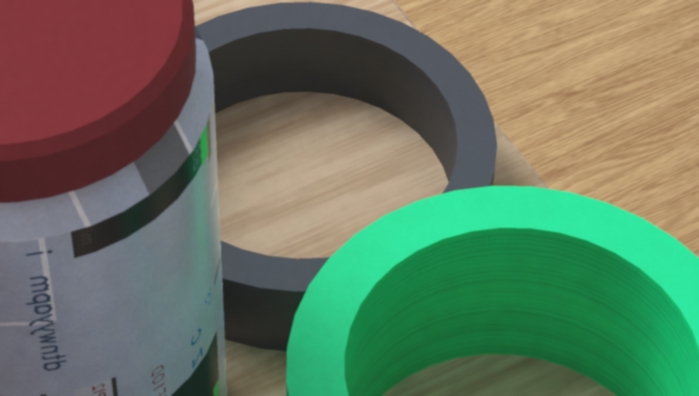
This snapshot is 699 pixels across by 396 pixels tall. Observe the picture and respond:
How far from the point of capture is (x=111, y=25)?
1.199 ft

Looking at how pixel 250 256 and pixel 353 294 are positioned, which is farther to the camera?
pixel 250 256

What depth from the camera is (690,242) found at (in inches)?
66.70

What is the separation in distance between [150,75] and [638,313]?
0.150 meters

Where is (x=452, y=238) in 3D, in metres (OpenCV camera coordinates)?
(0.023, 0.009, 0.455)

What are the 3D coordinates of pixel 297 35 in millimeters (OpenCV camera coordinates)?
(-13, -42, 531)

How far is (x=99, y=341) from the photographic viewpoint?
387 millimetres

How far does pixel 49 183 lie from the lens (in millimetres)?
354

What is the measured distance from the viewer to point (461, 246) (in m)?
0.458

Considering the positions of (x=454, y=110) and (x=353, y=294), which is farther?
(x=454, y=110)

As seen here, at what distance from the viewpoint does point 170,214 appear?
37.7 cm

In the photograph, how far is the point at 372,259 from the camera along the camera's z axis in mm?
450

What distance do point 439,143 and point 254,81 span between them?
5.3 centimetres

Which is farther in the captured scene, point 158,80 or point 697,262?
point 697,262

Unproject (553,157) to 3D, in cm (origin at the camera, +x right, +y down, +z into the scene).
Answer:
(17.4, -3.5, 175.2)

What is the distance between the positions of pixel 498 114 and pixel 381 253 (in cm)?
134.1

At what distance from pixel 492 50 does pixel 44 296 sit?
1.480m

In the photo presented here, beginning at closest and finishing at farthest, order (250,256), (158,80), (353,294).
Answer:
(158,80), (353,294), (250,256)

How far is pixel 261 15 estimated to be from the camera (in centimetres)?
53.2

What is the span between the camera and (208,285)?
0.410 m

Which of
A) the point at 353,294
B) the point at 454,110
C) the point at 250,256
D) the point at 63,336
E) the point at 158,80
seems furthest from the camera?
the point at 454,110

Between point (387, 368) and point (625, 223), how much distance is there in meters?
0.066
